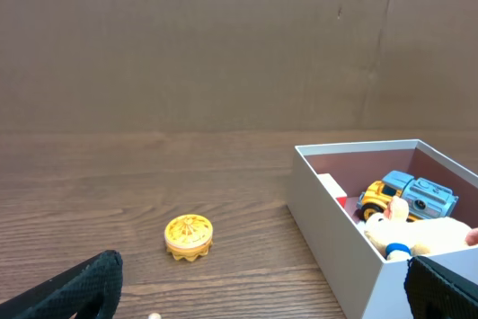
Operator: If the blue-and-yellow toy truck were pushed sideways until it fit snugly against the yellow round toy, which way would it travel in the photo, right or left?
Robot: Left.
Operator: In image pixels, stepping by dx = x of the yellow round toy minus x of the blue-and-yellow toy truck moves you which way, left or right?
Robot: Left.
